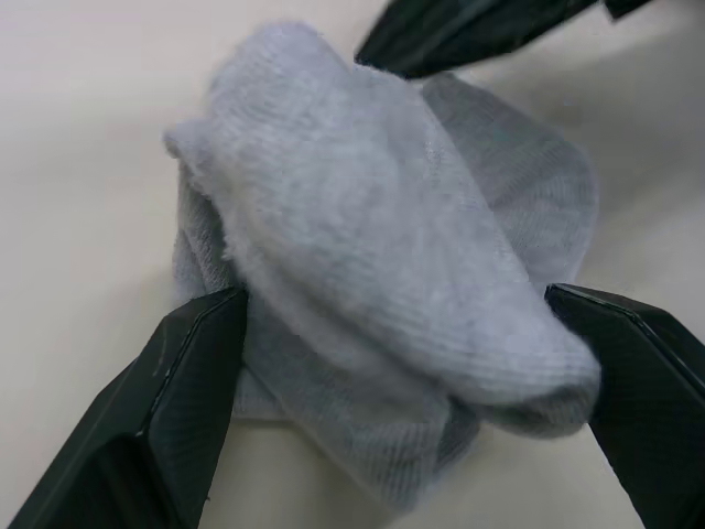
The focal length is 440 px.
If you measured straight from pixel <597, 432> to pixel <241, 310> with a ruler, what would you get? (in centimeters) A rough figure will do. 7 cm
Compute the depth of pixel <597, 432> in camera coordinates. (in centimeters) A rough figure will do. 8 cm
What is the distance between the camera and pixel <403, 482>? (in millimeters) 81 mm
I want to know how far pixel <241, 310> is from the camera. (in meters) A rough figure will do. 0.09 m
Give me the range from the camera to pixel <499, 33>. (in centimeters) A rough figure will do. 11 cm
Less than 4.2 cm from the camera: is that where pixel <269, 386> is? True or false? false
